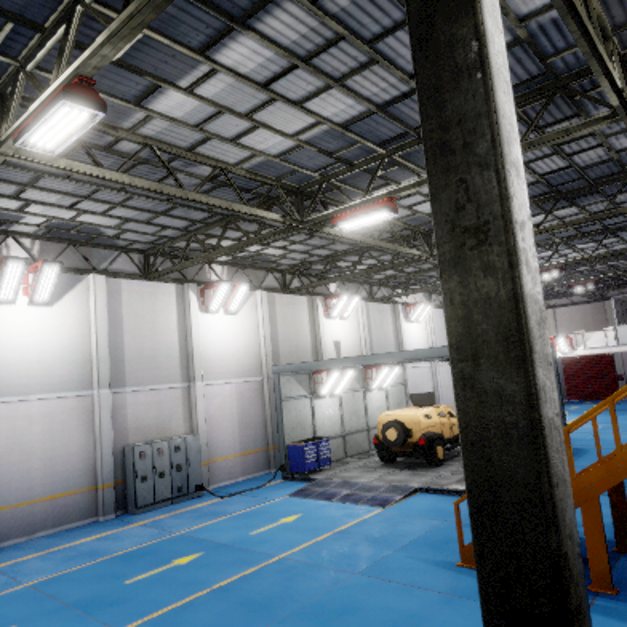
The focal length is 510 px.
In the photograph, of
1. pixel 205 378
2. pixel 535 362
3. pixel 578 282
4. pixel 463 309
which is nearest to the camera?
pixel 535 362

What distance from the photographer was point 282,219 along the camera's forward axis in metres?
13.4

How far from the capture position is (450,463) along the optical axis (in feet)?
65.6

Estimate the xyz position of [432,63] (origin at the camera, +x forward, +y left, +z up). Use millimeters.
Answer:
(3056, -692, 1471)

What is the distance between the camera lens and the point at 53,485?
49.5 ft

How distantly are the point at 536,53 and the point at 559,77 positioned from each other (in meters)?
1.16

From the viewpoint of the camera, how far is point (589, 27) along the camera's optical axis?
6937mm

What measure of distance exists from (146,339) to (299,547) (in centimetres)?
967

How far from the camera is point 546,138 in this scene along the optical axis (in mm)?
10133

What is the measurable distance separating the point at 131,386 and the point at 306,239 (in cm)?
834

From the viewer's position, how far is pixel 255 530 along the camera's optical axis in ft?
45.0

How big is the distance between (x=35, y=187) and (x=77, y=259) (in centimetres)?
483

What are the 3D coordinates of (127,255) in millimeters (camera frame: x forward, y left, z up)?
(18236, 6799, 2118)

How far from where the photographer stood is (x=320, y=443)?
67.5ft

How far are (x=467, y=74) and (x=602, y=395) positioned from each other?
47035mm

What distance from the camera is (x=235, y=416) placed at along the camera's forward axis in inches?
829

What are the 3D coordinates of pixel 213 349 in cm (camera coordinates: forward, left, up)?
(2066, 412, -147)

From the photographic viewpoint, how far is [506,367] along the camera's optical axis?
2729 mm

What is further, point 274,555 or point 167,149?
point 274,555

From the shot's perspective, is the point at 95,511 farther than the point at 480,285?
Yes

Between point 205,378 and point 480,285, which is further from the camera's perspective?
point 205,378

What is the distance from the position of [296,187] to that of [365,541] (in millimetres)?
9197

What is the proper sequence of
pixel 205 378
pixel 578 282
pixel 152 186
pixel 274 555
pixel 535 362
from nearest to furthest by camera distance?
pixel 535 362 → pixel 152 186 → pixel 274 555 → pixel 205 378 → pixel 578 282
